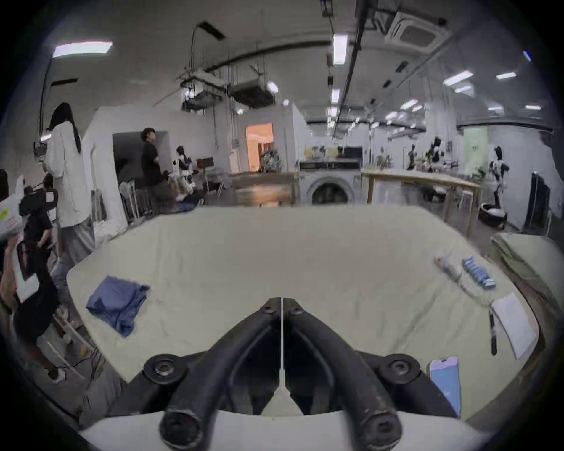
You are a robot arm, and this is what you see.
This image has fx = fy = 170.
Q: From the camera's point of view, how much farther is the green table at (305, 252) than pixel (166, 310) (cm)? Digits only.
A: 23.7
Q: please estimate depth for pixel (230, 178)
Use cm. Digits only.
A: 187.1
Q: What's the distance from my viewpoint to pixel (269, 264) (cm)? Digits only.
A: 54.1
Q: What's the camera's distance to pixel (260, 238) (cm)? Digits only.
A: 72.3
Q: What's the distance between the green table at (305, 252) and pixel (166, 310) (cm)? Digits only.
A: 47.9
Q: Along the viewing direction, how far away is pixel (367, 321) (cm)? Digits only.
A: 29.5
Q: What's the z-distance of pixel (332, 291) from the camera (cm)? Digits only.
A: 40.1
